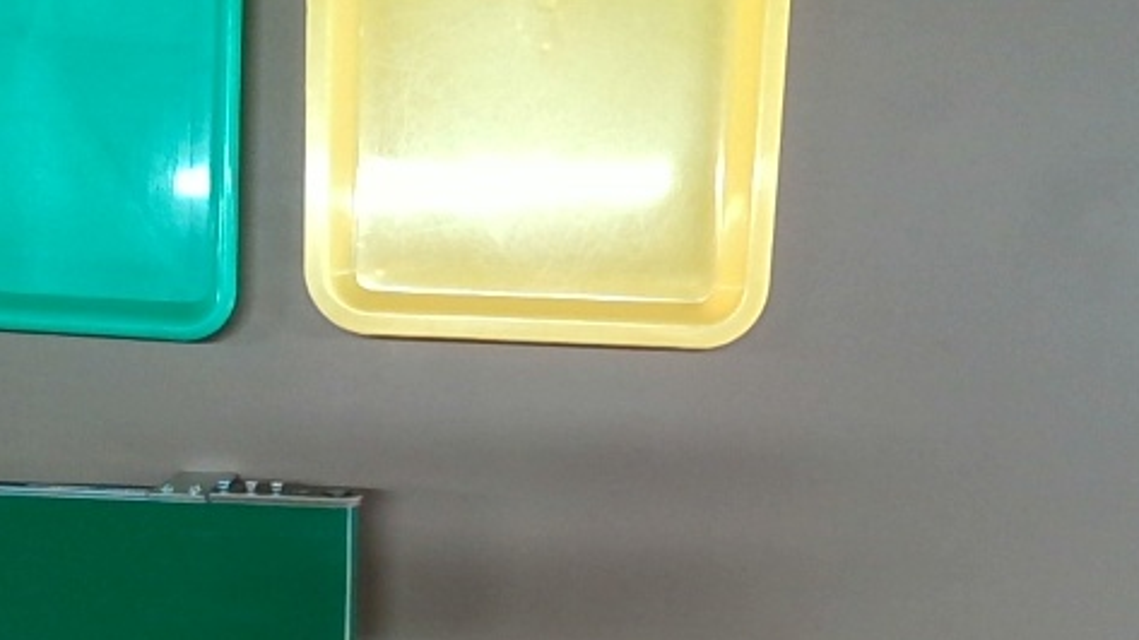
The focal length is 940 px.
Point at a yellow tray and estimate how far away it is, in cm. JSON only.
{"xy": [550, 22], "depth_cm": 53.3}
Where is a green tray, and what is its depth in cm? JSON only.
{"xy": [15, 13], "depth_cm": 52.9}
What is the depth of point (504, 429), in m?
0.567
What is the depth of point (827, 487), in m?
0.574
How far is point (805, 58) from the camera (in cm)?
53.8
